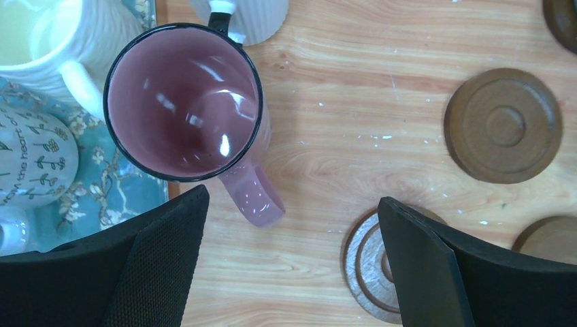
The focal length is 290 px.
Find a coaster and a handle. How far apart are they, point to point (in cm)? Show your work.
Coaster: at (503, 122), depth ≈ 27.7 cm
Handle: at (79, 82), depth ≈ 19.2 cm
Gap in the image plane ≈ 34.2 cm
Depth gap = 27.7 - 19.2 = 8.5 cm
Total distance = sqrt(gap in the image plane^2 + depth gap^2) = sqrt(34.2^2 + 8.5^2) = 35.2 cm
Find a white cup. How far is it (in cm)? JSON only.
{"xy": [94, 32], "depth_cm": 19.8}
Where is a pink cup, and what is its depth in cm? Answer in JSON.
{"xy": [187, 118], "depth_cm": 24.7}
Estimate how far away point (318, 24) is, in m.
0.280
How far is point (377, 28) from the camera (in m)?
0.282
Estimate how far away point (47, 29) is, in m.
0.256
